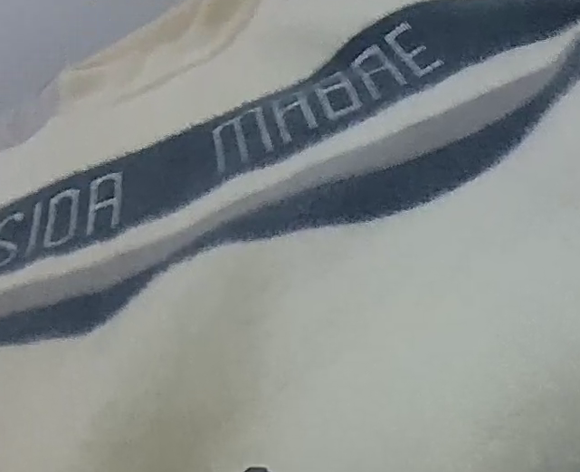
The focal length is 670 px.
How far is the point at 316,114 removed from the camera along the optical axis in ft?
1.204

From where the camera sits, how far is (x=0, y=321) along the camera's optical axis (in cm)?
28.0

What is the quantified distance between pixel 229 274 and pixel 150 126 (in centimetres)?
21.7

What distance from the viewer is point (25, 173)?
17.95 inches

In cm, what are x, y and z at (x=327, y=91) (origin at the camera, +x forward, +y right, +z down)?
(38.5, 2.0, -8.5)

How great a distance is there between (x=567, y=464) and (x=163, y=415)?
0.133 metres

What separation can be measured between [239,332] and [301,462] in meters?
0.071

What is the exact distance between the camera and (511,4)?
1.173 ft

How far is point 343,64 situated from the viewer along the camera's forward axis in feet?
1.331

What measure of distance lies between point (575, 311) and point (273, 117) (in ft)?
0.808

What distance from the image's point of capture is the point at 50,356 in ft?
0.834

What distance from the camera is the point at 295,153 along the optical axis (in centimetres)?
34.4

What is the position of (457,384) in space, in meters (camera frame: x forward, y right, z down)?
(0.175, 0.046, 0.041)

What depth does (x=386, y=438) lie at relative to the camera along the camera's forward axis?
0.556 feet

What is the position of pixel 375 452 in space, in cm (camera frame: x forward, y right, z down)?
(16.6, 2.1, 5.6)

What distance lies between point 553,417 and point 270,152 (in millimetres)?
235

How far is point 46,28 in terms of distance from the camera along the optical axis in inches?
48.61
